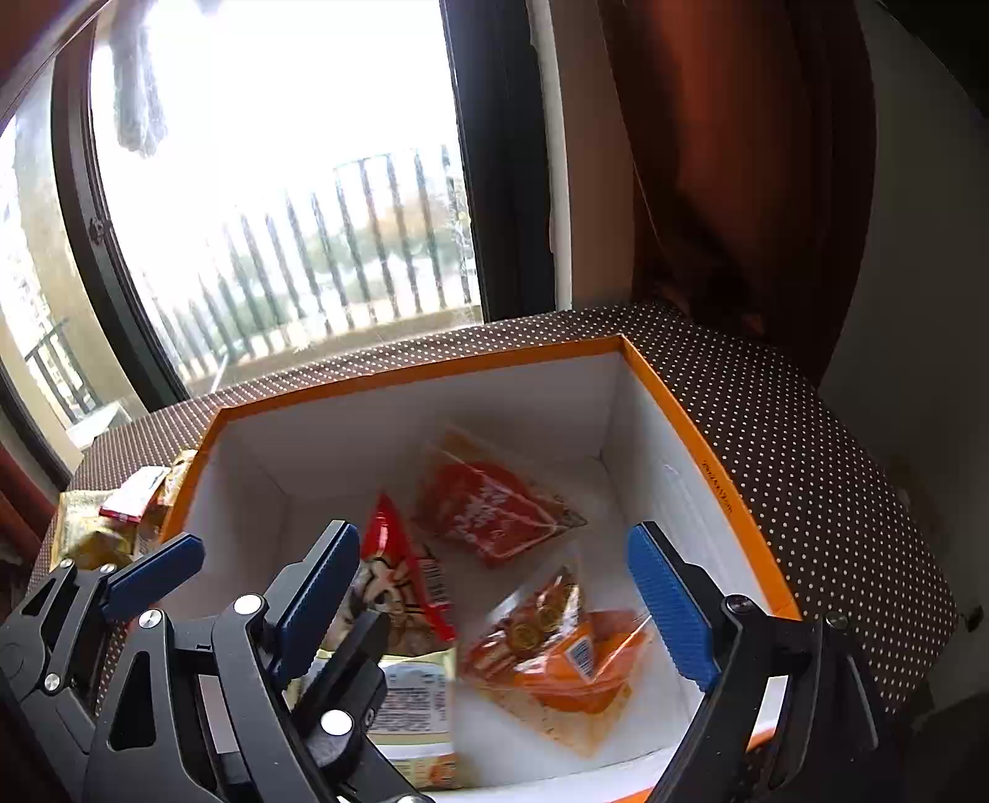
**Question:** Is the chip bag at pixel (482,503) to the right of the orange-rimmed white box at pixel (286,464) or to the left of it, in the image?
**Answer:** right

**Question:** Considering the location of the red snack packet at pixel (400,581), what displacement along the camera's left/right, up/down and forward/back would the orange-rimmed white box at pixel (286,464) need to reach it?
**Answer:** 11 centimetres to the right, then 5 centimetres down, then 7 centimetres back

